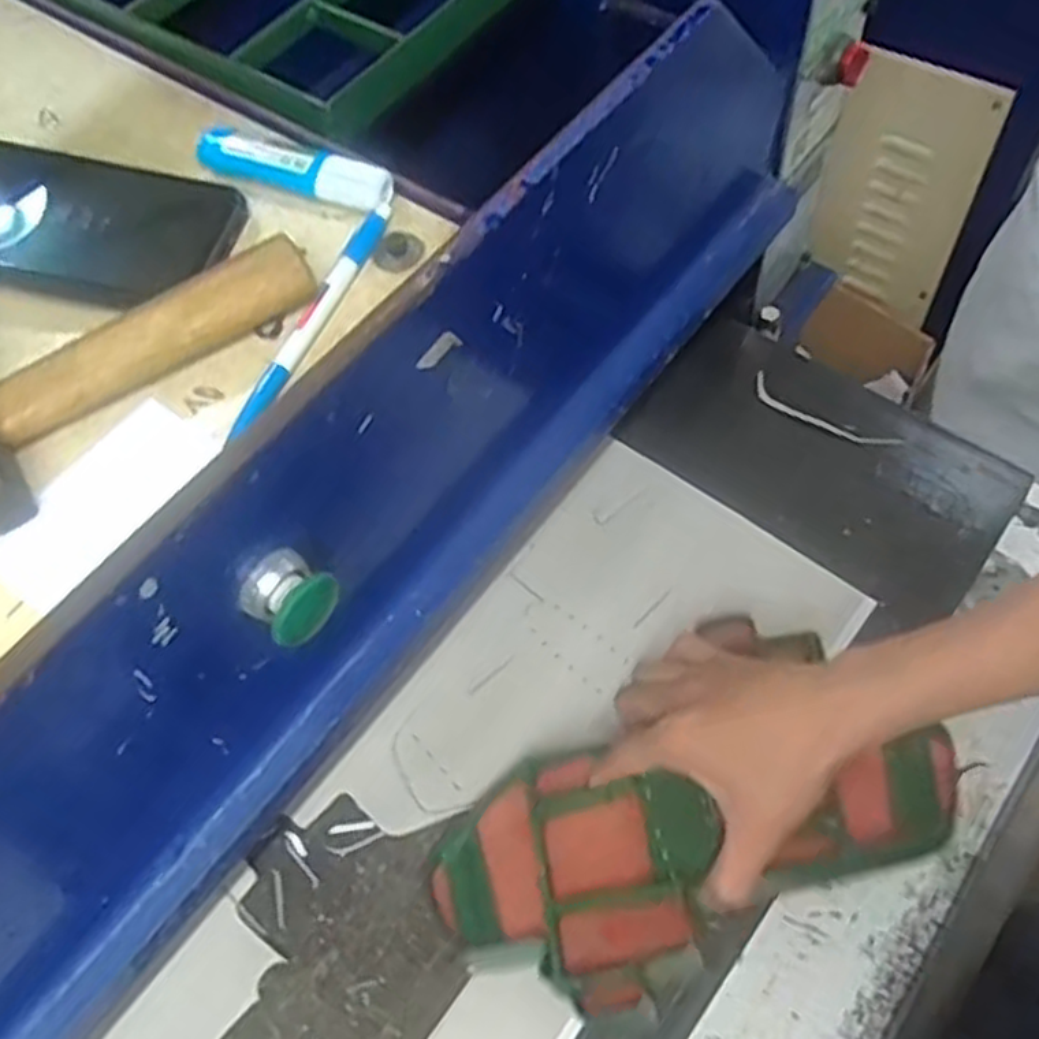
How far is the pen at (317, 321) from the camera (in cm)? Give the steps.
Edges: (387, 201), (231, 440)
Physical span parallel to the image plane ≈ 12.3 cm
Apparent span = √((387 - 231)² + (440 - 201)²) = 285 px
Focal length ≈ 930 px
Distance from the camera = focal length × physical span / apparent span = 930 × 12.3 / 285 = 40.1 cm
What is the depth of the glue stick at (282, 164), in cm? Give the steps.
Edges: (196, 146), (393, 193)
Physical span parallel to the image plane ≈ 9.6 cm
Apparent span = √((393 - 196)² + (193 - 146)²) = 203 px
Distance from the camera = focal length × physical span / apparent span = 930 × 9.6 / 203 = 44.0 cm
